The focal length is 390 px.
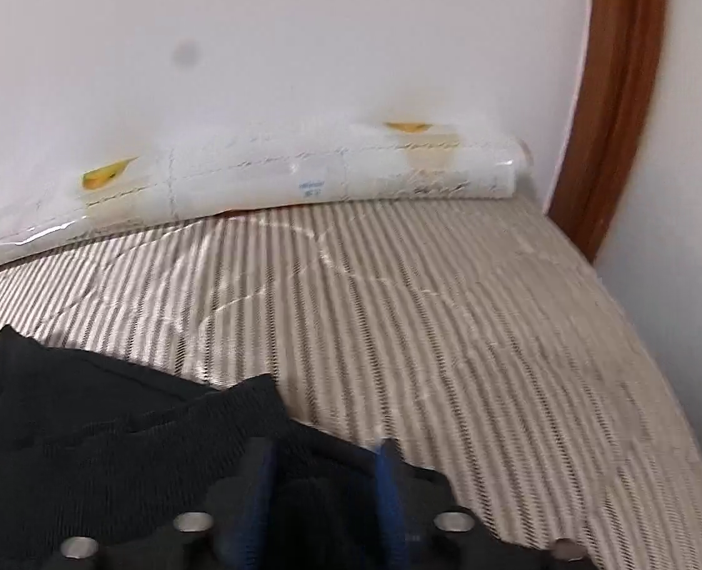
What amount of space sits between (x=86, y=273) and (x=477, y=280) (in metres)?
0.265

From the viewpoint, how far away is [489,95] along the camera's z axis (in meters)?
0.329

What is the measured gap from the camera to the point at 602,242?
1.247 ft

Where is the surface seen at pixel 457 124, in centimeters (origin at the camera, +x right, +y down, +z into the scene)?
(10.4, -15.8, 34.3)

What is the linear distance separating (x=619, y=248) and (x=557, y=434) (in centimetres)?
31.9

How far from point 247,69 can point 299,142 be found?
0.273ft

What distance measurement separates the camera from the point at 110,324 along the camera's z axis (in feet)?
0.638

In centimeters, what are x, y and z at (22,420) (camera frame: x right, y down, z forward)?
(-16.2, 6.0, 13.0)

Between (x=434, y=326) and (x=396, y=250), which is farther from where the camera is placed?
(x=396, y=250)

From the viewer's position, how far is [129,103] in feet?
0.862

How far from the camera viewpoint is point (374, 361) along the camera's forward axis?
18.5 centimetres

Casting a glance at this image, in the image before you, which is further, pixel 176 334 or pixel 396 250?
pixel 396 250

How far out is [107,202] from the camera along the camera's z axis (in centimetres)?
24.1

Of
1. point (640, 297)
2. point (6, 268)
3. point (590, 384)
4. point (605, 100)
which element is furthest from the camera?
point (640, 297)

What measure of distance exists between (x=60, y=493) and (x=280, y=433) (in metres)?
0.102

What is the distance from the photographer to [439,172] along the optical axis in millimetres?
297

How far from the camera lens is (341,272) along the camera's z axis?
0.234 m

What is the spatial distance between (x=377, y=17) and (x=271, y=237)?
214 mm

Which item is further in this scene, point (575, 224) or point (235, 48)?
point (575, 224)

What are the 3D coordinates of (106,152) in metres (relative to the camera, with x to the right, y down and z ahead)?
(-0.211, -0.128, 0.280)

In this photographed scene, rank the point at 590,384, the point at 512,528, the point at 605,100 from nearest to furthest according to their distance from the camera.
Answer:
the point at 512,528 < the point at 590,384 < the point at 605,100

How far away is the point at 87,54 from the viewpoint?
0.728 ft

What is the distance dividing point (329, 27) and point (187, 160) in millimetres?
161
